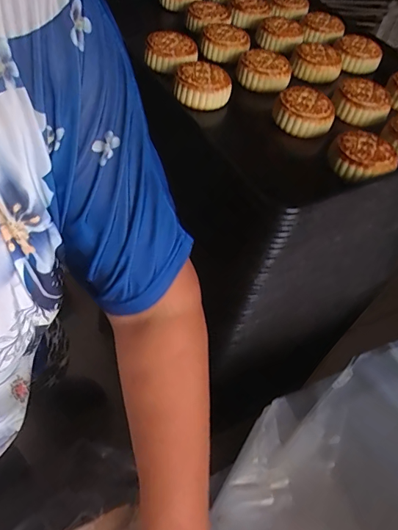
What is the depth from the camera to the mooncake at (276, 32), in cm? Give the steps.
Edge pixels: (255, 34), (303, 34)
Real size across the line of sight ~ 7.9 cm
Apparent size = 303 - 255 = 48 px
Focal length ~ 420 px
Depth = focal length * real size / apparent size = 420 * 7.9 / 48 = 69.1 cm
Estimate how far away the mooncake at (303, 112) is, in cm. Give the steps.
Edge pixels: (272, 112), (335, 112)
Real size across the line of sight ~ 8.0 cm
Apparent size = 335 - 272 = 63 px
Depth = focal length * real size / apparent size = 420 * 8.0 / 63 = 53.3 cm
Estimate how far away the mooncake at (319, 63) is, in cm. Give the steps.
Edge pixels: (289, 61), (342, 60)
Real size across the line of sight ~ 7.9 cm
Apparent size = sqrt((342 - 289)**2 + (61 - 60)**2) = 53 px
Depth = focal length * real size / apparent size = 420 * 7.9 / 53 = 62.6 cm
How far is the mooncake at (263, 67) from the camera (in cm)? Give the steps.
Edge pixels: (235, 71), (291, 71)
Real size across the line of sight ~ 8.0 cm
Apparent size = 291 - 235 = 56 px
Depth = focal length * real size / apparent size = 420 * 8.0 / 56 = 60.0 cm
